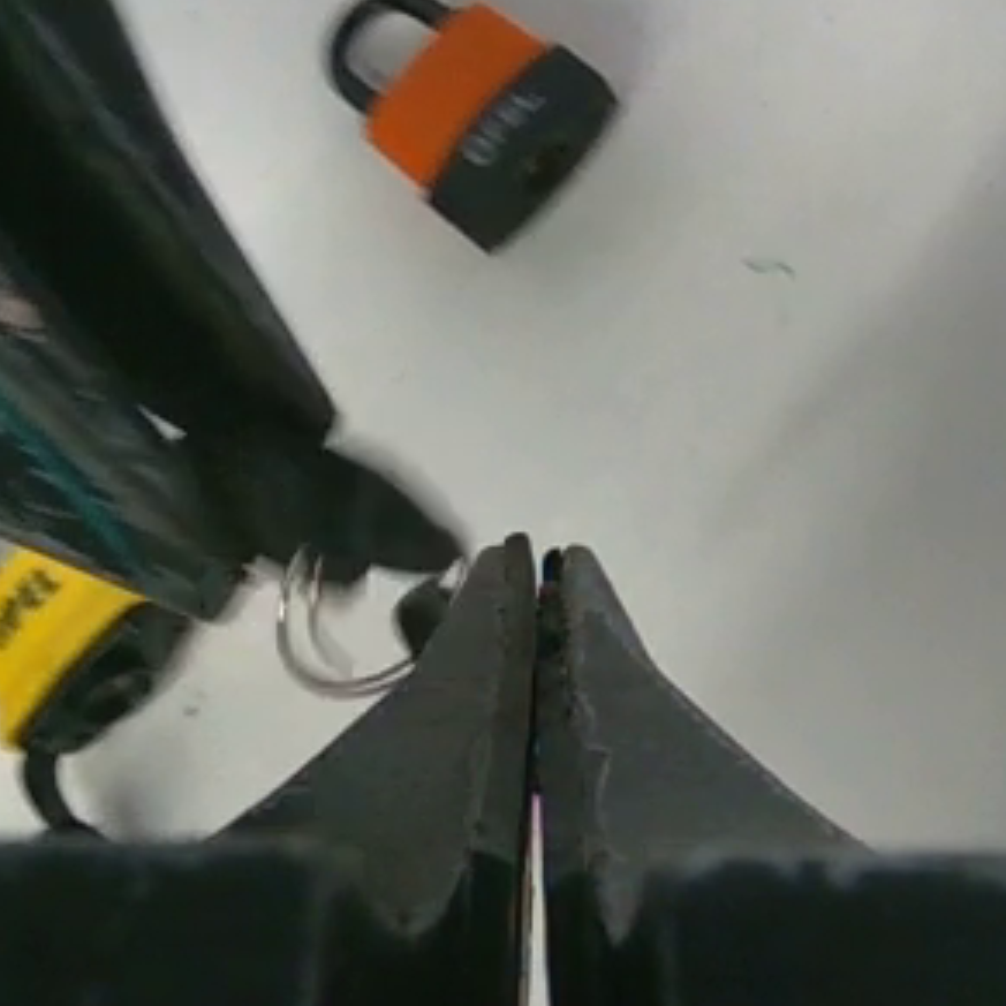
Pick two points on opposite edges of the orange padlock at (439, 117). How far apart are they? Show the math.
Actual span ~ 4.1 cm
Endpoints: (398, 169), (513, 25)
Apparent span = sqrt((513 - 398)**2 + (169 - 25)**2) = 184 px
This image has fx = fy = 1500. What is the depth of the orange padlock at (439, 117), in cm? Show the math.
Distance = focal length * actual span / apparent span = 1500 * 4.1 / 184 = 33.4 cm
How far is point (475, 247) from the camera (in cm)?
34.4
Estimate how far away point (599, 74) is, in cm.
32.5
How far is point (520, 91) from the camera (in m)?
0.324
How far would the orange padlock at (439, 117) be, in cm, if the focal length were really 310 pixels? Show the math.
Distance = focal length * actual span / apparent span = 310 * 4.1 / 184 = 6.9 cm
